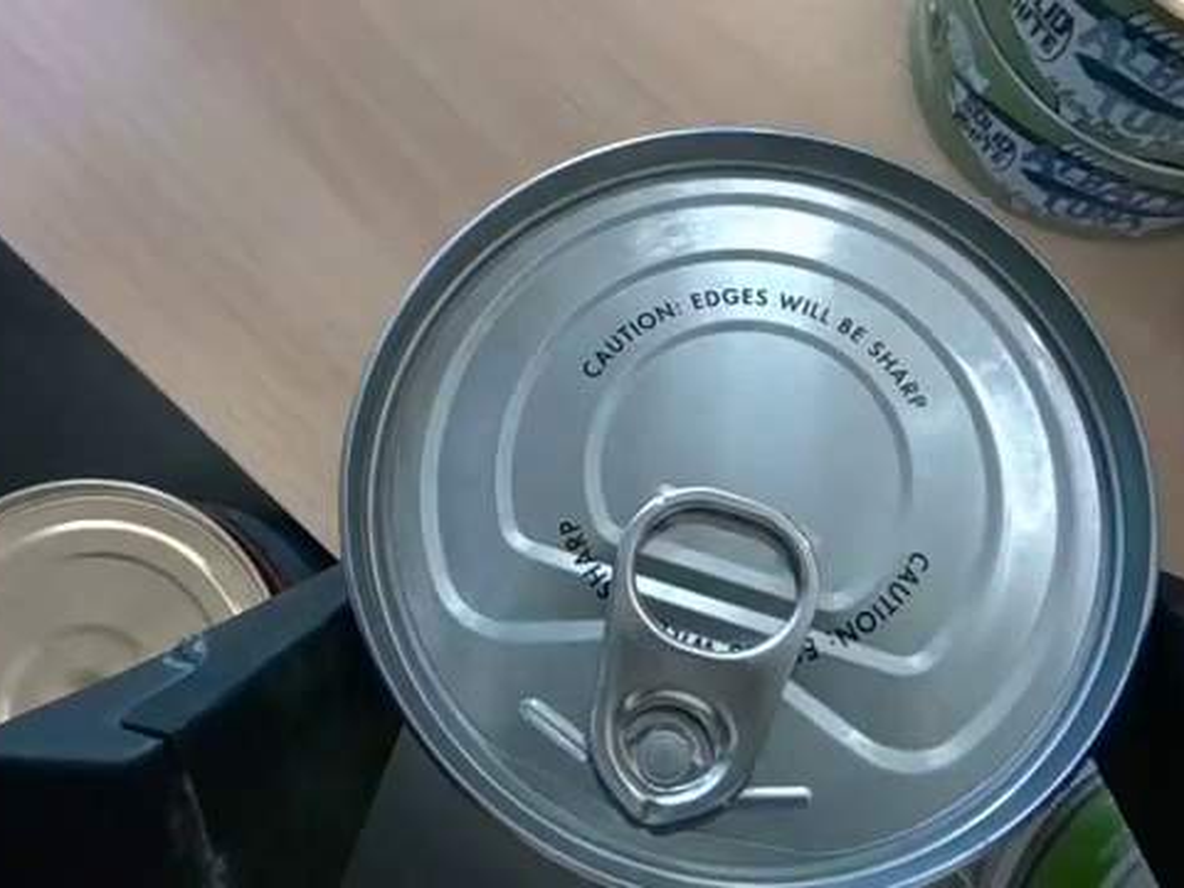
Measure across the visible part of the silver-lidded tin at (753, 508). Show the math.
Physical size ≈ 8.4 cm
Edges: (344, 508), (1153, 508)
Apparent size = 1153 - 344 = 809 px
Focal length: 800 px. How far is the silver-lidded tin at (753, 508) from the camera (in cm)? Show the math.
Depth = focal length · physical size / apparent size = 800 · 8.4 / 809 = 8.3 cm
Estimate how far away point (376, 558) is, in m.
0.08
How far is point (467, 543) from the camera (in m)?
0.09
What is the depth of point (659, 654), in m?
0.08
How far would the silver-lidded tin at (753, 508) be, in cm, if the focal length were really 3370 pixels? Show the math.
Depth = focal length · physical size / apparent size = 3370 · 8.4 / 809 = 35.0 cm
